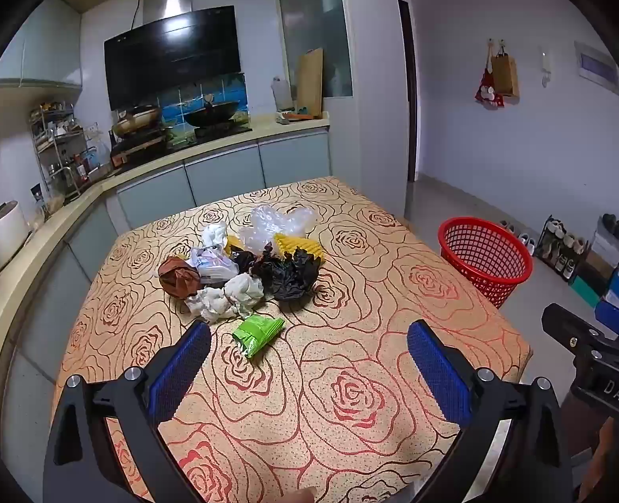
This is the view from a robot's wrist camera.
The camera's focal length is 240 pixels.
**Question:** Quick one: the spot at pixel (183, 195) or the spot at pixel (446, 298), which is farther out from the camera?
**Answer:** Probably the spot at pixel (183, 195).

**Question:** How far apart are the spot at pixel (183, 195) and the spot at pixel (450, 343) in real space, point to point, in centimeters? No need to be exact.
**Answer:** Estimated: 115 centimeters.

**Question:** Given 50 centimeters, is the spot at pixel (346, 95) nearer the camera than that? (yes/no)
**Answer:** no

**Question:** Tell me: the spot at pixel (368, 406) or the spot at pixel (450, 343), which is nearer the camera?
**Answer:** The spot at pixel (368, 406), it seems.

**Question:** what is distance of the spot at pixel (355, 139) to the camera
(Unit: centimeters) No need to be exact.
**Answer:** Its depth is about 101 centimeters.

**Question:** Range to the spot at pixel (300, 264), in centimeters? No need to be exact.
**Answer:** Somewhere near 28 centimeters.

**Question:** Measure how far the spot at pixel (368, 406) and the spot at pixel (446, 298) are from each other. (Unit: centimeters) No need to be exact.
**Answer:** Around 17 centimeters.

